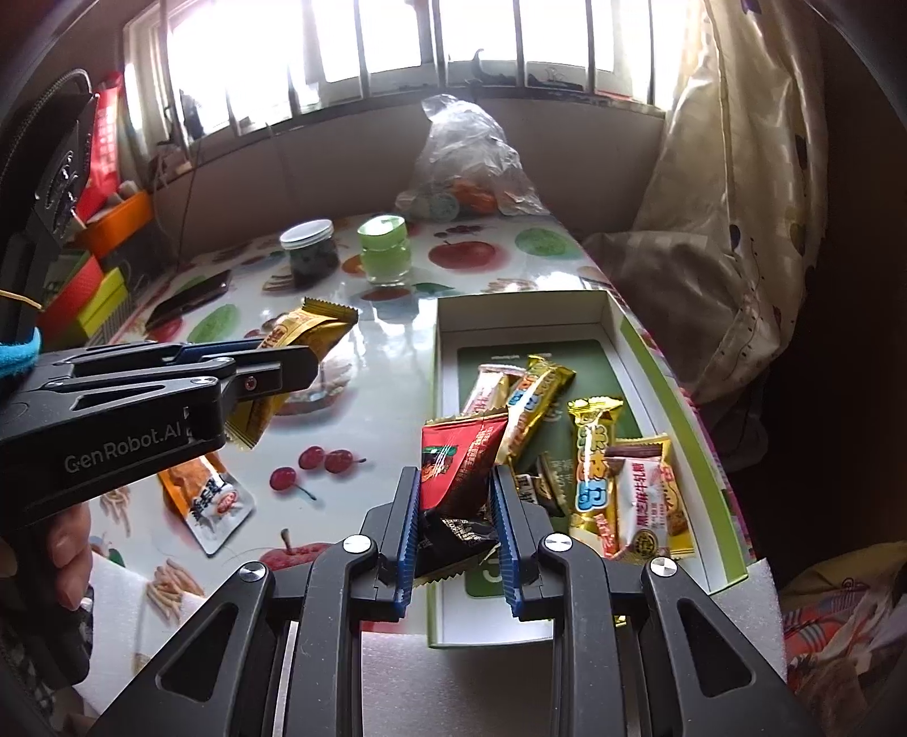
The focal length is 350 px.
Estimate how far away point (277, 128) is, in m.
0.465
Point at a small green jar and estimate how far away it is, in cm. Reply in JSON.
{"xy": [382, 236], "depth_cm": 33.1}
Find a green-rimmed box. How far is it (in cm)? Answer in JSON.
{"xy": [584, 331], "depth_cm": 28.2}
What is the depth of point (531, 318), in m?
0.287
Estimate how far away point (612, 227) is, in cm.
61.2
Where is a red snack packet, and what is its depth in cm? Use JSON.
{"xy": [458, 446], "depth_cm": 11.8}
